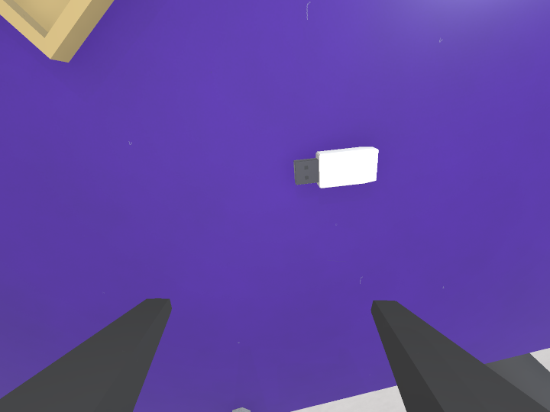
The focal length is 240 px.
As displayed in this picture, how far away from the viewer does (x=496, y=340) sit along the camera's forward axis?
0.646 ft

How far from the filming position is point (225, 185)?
0.425 feet

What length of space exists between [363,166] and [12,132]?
0.167 metres

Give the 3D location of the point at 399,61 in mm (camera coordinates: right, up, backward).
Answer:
(57, 66, -111)

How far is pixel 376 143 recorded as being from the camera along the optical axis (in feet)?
0.413

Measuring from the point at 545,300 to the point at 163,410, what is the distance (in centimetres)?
31.4

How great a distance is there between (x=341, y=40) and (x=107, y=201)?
0.139m

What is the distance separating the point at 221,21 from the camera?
101 mm

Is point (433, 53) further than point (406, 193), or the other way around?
point (406, 193)

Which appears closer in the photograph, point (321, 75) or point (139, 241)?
point (321, 75)

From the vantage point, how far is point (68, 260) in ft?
0.466

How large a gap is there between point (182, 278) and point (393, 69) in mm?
161

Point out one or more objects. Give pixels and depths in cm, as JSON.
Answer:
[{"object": "plug", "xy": [338, 167], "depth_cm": 12.1}]

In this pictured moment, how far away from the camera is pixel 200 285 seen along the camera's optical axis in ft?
0.511

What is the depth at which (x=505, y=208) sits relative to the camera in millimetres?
147

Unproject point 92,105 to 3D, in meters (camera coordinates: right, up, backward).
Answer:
(-0.083, 0.046, -0.111)

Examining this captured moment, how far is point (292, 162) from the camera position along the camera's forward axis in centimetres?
12.7
